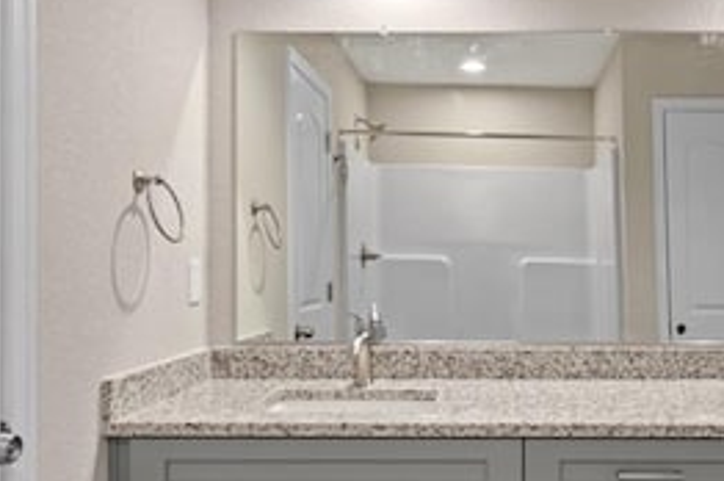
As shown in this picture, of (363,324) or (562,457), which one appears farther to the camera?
(363,324)

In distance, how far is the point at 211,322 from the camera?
2714mm

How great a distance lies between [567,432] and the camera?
77.4 inches

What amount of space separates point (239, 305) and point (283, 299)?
12 cm

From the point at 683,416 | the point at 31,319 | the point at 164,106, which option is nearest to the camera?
the point at 31,319

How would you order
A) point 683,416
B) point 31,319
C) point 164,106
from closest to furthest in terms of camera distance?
1. point 31,319
2. point 683,416
3. point 164,106

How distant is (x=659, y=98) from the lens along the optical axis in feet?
8.65

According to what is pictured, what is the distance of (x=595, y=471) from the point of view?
6.46 feet

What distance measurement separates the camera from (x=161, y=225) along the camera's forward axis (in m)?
2.34

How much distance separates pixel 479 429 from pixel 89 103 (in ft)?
3.27

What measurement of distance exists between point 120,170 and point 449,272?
977 mm

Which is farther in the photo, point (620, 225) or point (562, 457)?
point (620, 225)

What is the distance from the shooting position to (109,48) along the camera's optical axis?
2.05 meters

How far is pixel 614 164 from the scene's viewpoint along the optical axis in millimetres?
2656

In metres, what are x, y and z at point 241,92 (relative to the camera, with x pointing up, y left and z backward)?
(0.40, 0.32, -2.74)

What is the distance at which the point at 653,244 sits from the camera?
2.63 m

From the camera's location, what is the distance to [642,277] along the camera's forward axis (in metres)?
2.63

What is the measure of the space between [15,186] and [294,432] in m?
0.74

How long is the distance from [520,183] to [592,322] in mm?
430

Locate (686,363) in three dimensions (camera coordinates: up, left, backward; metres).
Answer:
(-0.34, -0.89, -2.59)

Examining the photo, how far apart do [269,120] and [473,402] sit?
0.98 m

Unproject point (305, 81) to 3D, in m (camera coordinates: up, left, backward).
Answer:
(0.43, 0.15, -2.74)

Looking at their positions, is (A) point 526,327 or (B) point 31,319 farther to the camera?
(A) point 526,327
